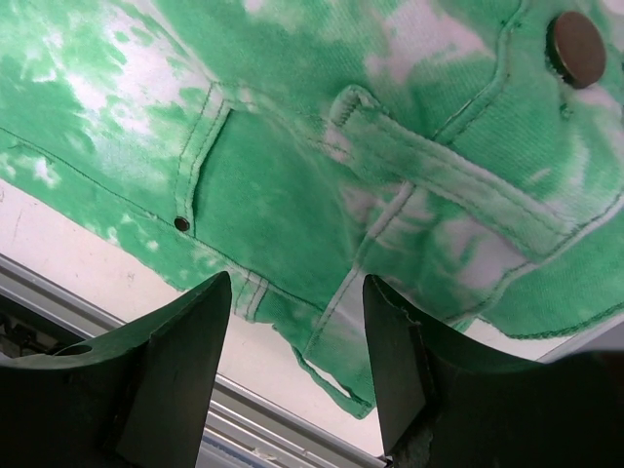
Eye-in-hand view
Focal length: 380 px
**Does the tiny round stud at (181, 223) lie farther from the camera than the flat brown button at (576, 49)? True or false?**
True

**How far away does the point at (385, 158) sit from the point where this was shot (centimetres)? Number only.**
13

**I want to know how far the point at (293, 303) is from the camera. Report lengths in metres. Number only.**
0.18

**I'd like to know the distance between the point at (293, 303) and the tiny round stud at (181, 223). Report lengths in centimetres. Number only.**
6

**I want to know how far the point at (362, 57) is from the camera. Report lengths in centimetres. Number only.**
12

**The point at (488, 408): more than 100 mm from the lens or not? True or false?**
False

